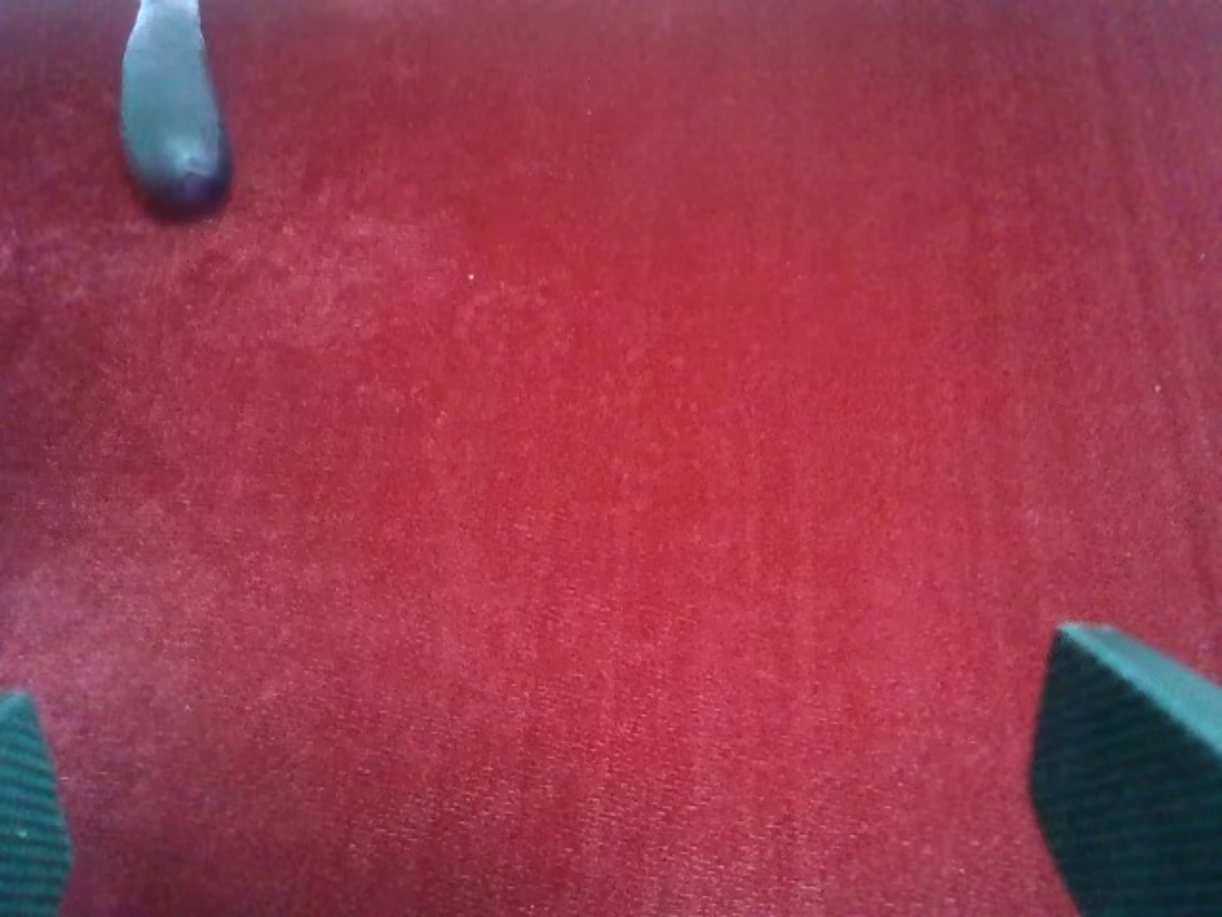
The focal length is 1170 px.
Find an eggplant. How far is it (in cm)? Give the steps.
Location: (172, 113)
Endpoints: (120, 117), (216, 97)
Size in pixels = √((216 − 120)² + (117 − 97)²) = 98 px
True size ≈ 4.0 cm
Depth = focal length × true size / size in pixels = 1170 × 4.0 / 98 = 47.8 cm
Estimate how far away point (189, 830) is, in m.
0.369
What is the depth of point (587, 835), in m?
0.360
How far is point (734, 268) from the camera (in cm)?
48.0
